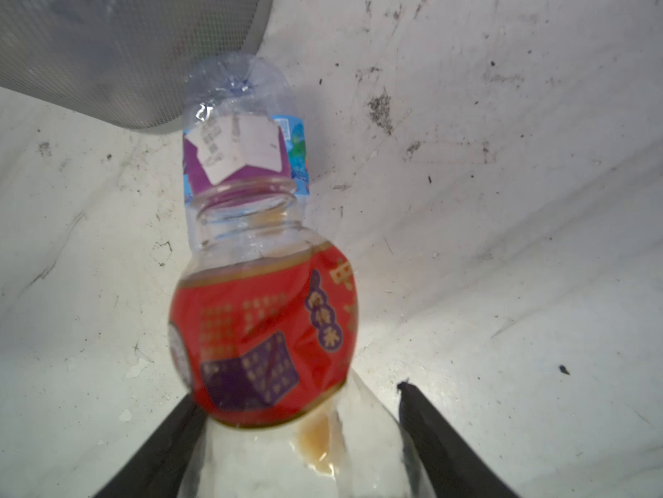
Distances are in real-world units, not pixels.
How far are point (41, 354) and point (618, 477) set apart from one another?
492 mm

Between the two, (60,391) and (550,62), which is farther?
(60,391)

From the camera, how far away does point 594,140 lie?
17.6cm

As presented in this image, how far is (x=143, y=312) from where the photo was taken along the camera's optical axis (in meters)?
0.25

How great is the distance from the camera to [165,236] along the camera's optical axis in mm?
239

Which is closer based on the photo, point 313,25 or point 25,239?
point 313,25

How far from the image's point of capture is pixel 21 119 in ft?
0.91

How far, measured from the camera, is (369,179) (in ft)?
0.66

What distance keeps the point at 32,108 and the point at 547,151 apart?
48.2 centimetres

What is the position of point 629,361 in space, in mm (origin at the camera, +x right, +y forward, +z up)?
(164, 177, -58)

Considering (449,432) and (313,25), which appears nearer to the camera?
(449,432)

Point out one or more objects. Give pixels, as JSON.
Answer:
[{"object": "purple cap", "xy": [246, 159]}]

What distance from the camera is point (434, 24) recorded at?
0.19m

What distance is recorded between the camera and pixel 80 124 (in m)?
0.26

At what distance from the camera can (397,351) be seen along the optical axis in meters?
0.20

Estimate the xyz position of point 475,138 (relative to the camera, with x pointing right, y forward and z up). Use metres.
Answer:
(0.090, 0.188, 0.066)

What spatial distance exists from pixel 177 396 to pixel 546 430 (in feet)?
0.90

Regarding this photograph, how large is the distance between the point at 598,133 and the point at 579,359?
0.400 ft
